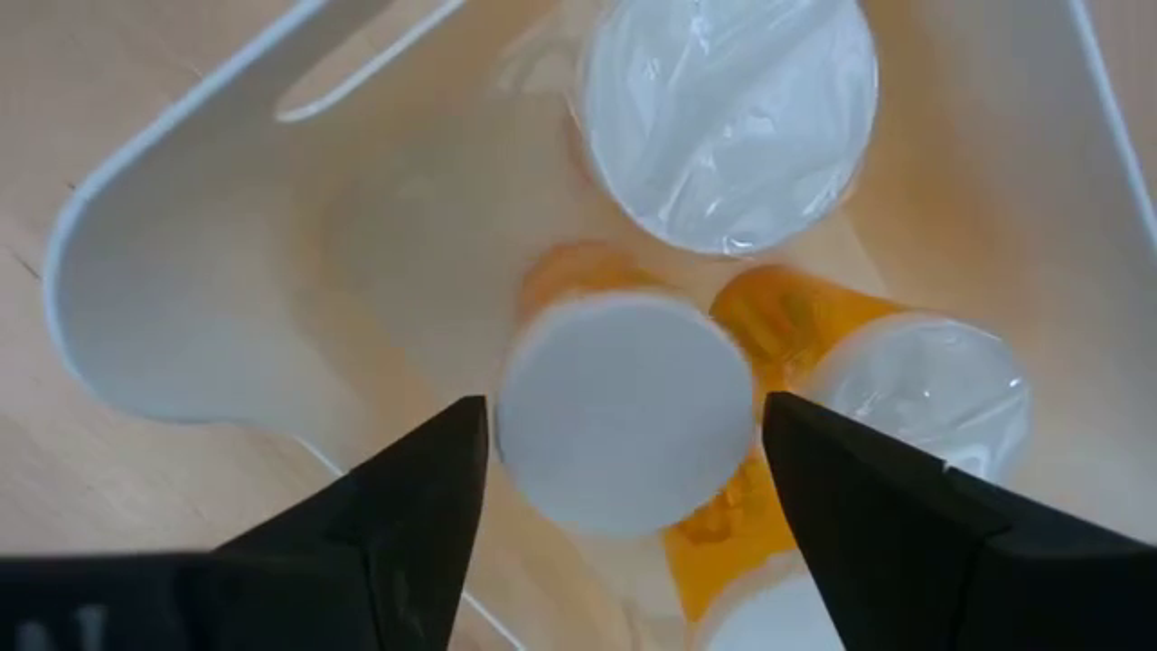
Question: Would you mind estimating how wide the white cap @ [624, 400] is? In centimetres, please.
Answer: about 4.2 cm

